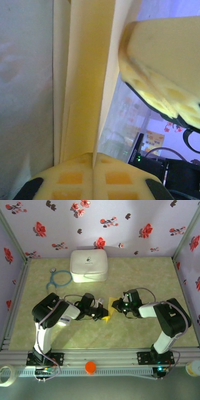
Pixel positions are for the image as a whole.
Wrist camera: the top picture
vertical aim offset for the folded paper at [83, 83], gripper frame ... 1.7 inches up.
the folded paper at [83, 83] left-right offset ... 0.2 inches to the left.
